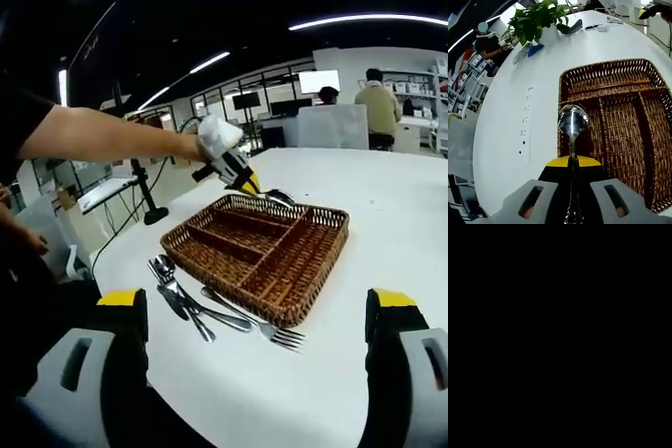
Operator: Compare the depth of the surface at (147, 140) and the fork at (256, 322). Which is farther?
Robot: surface at (147, 140)
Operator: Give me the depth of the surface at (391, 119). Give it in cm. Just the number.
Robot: 127.6
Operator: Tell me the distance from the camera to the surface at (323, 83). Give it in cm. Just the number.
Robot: 214.8
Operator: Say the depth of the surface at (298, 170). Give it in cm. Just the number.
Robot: 74.9
